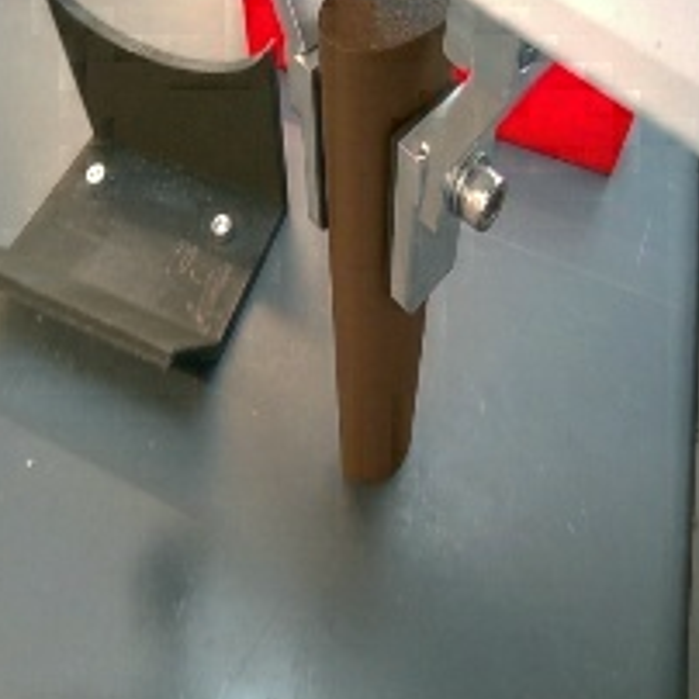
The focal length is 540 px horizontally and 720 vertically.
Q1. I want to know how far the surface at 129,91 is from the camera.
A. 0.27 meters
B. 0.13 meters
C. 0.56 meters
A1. A

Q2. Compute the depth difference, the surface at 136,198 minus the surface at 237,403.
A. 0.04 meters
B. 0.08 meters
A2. A

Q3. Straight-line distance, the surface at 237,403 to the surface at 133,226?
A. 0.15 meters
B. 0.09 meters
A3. B

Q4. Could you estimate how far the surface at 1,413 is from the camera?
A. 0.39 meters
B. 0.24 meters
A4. B

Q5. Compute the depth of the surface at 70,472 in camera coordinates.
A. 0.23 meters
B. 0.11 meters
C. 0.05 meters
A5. A

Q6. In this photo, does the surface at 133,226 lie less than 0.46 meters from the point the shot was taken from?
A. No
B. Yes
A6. B

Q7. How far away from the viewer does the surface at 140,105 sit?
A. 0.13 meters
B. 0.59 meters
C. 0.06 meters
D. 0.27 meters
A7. D

